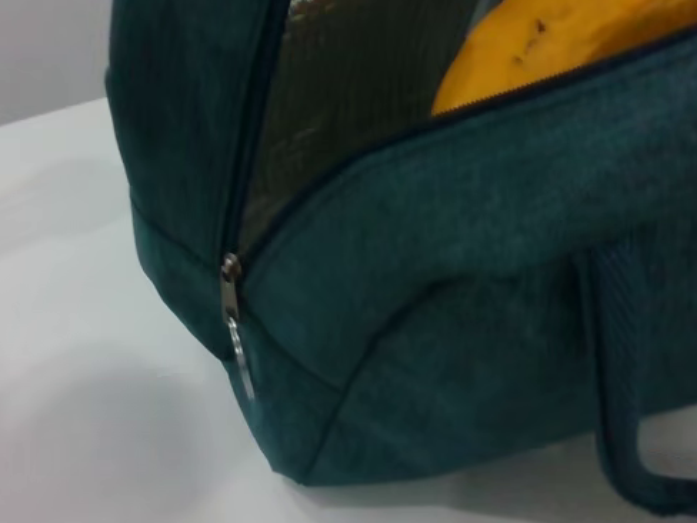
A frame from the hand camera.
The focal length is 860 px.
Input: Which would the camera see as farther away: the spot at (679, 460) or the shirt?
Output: I can't tell, because I don't see any shirt.
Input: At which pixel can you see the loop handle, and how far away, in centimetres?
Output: (679, 495), 26.0 centimetres
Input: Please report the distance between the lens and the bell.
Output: The camera can't see the bell from here.
